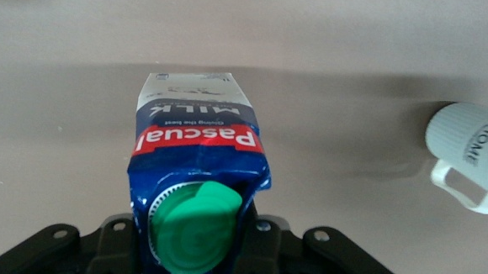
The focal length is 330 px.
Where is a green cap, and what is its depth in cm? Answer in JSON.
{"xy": [193, 223], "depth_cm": 11.5}
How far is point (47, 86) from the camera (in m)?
0.376
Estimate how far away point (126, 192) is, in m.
0.418
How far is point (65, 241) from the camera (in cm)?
10.6
